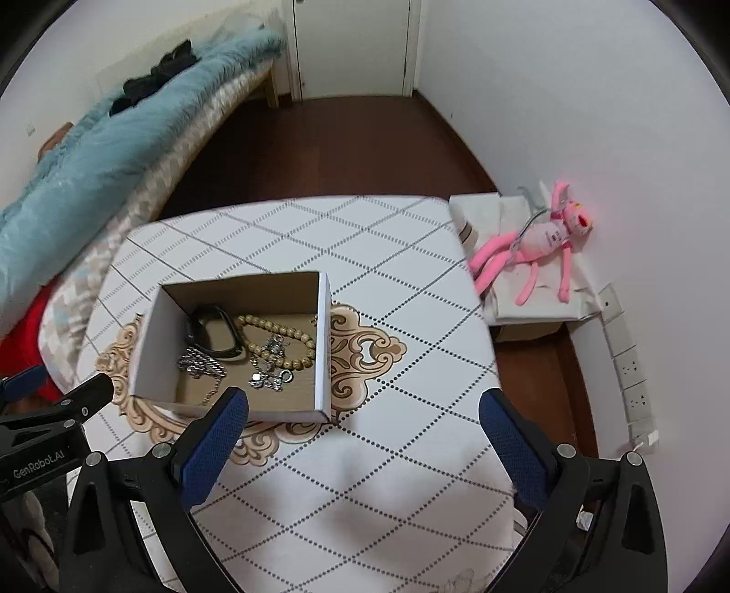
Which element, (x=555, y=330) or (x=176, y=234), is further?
(x=555, y=330)

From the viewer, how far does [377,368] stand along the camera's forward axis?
0.266m

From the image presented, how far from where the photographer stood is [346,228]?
35.5 cm

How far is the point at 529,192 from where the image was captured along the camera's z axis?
0.720 m

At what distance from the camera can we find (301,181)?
3.612 feet

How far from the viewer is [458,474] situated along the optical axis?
0.704ft

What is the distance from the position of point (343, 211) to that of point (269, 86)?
188.3cm

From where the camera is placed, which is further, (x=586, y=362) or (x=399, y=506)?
(x=586, y=362)

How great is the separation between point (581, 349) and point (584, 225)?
0.344 m

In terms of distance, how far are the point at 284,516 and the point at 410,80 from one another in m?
2.398

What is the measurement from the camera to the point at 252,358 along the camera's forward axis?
0.264 m

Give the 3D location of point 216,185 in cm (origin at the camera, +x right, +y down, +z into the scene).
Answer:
(-69.7, -58.9, 110.9)

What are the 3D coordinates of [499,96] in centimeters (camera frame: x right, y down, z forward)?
(52.5, -82.0, 75.0)

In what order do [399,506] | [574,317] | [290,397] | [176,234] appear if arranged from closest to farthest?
[399,506], [290,397], [176,234], [574,317]

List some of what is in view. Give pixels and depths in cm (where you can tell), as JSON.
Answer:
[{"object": "open cardboard box", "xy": [152, 338], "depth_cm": 21.3}, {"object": "black band", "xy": [215, 335]}, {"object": "beaded bracelet", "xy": [283, 339]}, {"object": "white patterned table", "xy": [388, 479], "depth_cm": 21.5}, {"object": "silver chain", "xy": [200, 362]}, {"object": "pink plush toy", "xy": [534, 246], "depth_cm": 61.9}]

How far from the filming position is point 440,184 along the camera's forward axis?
1.112 metres

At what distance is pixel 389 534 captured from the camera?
0.188m

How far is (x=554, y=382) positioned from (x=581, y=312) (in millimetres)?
230
